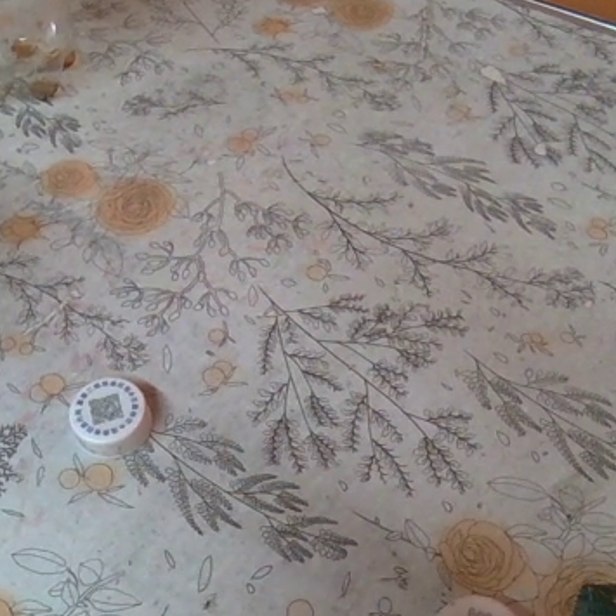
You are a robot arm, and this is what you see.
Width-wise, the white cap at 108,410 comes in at 3.0 cm.
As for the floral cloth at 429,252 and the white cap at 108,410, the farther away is the floral cloth.
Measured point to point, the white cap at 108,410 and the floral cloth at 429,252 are 16.0 cm apart.
